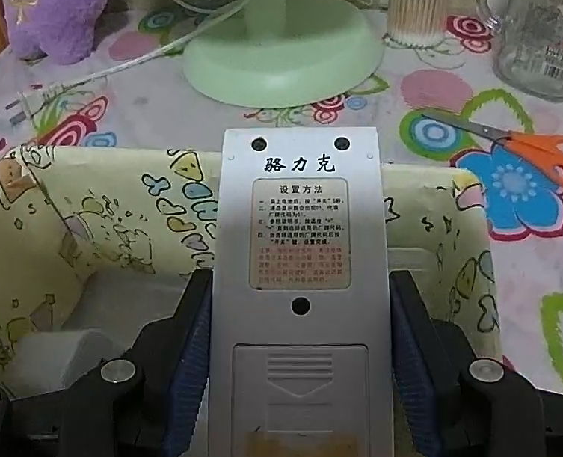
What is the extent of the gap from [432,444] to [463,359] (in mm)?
19

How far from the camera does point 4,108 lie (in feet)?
1.23

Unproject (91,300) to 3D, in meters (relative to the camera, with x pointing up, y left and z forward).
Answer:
(-0.041, 0.102, 0.232)

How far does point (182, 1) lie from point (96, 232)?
303 millimetres

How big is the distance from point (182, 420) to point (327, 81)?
0.29m

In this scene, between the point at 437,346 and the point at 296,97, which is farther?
the point at 296,97

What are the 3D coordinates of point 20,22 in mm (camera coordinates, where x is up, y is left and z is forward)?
(197, 267, 376)

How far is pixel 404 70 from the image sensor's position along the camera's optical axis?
1.140ft

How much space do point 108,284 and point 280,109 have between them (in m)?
0.18

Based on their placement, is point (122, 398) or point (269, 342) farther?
point (269, 342)

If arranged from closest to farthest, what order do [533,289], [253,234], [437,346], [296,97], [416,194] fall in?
[437,346] < [253,234] < [416,194] < [533,289] < [296,97]

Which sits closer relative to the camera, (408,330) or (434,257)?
(408,330)

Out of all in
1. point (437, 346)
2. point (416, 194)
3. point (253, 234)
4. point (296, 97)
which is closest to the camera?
point (437, 346)

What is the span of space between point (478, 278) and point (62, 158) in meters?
0.16

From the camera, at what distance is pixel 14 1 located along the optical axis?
0.36 m

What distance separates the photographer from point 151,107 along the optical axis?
0.35 metres

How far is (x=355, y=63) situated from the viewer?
339 millimetres

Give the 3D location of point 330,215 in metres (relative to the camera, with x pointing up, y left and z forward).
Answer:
(0.003, -0.012, 0.116)

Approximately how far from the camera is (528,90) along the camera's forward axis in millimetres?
317

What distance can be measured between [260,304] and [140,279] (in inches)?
5.44

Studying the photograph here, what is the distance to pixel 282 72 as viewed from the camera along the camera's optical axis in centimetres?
32.9

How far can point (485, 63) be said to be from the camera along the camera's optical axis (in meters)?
0.35

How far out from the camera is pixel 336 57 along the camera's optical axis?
13.22 inches
